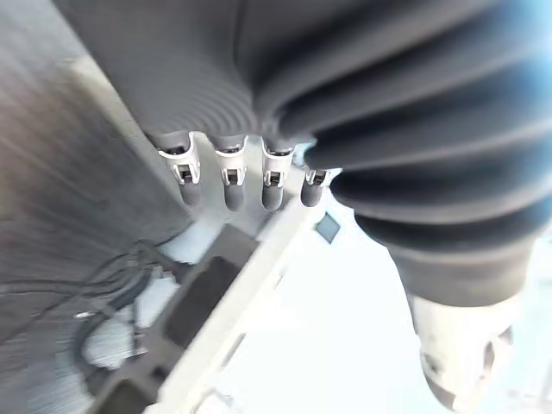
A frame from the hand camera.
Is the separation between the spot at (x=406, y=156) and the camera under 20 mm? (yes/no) No.
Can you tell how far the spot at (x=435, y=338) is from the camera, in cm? It's roughly 14.7 cm from the lens.
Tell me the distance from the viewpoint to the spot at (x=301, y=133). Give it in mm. The spot at (x=301, y=133) sits about 71 mm away.
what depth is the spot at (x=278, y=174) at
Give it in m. 0.171 m, roughly.
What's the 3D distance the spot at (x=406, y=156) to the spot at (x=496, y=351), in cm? Looks like 17.4 cm.
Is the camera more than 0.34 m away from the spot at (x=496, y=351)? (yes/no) No.
